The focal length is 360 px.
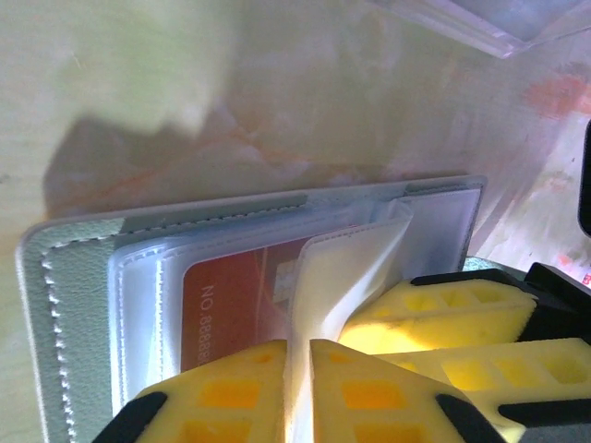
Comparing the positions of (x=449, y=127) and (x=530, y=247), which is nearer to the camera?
(x=449, y=127)

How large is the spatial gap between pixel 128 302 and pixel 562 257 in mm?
416

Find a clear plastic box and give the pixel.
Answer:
[480,18]

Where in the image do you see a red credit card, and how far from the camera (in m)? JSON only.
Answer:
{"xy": [231, 295], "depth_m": 0.080}

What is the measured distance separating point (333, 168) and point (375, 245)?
2.8 cm

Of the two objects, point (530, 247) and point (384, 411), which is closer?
point (384, 411)

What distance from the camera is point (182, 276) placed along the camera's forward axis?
0.071m

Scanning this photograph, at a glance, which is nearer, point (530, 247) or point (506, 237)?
point (506, 237)

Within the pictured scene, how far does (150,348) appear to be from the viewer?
74 mm

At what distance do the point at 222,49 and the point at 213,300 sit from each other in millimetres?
50

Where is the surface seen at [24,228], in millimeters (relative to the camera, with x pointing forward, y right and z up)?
(57, -43, -1)

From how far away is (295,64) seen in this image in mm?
78

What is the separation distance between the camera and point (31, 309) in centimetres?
6.1

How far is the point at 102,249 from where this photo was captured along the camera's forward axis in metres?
0.064

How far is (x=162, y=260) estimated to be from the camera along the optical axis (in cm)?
6.8

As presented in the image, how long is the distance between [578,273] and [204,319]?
1.820 ft

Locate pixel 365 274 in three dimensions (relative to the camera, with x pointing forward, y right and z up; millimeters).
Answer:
(111, 21, -16)

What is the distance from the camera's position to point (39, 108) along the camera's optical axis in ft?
0.172

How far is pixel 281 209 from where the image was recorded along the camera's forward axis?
88 millimetres
